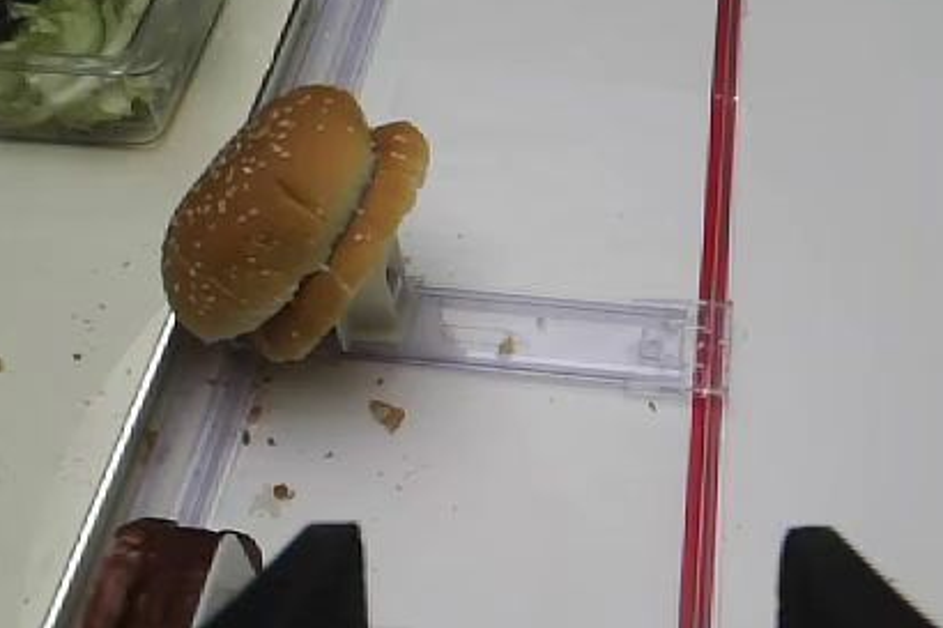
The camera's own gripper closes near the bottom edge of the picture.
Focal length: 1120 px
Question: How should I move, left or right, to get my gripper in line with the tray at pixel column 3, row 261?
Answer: left

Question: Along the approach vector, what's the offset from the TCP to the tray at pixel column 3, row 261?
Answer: 305 millimeters

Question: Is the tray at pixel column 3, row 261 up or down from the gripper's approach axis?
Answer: down

